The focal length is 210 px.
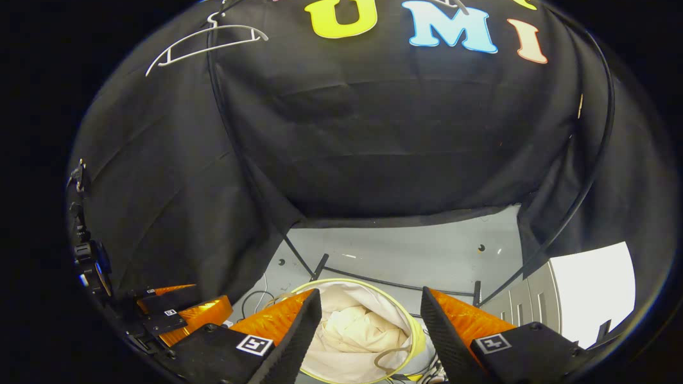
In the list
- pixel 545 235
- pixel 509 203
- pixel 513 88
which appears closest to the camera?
pixel 513 88

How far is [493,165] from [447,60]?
2.162ft

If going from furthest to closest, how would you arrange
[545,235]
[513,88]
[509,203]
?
[509,203] → [545,235] → [513,88]

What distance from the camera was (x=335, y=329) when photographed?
0.553 metres

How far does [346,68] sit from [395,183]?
682 mm

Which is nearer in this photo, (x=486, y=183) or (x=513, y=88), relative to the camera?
(x=513, y=88)

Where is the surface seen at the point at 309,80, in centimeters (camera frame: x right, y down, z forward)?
(-14.9, -51.4, 71.9)

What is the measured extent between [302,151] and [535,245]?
1452mm

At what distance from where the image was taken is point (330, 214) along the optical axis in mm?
1298

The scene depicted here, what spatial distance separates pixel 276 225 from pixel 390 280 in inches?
29.37

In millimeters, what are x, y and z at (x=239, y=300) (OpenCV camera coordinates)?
(-661, 727, 987)

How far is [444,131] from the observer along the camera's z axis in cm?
77.4

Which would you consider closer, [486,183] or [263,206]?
[486,183]

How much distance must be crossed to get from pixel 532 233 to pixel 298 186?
147.9 cm

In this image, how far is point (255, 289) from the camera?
3.424 feet

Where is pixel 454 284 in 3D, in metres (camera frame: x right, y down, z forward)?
(0.556, 0.526, 0.815)

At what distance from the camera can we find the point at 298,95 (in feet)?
2.524

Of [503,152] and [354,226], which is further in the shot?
[354,226]

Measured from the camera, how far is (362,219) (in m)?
1.295

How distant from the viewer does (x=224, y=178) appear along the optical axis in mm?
907

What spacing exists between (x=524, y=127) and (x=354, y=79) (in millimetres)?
820

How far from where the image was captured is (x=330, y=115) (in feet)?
2.679

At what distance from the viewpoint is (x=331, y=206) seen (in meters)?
1.234
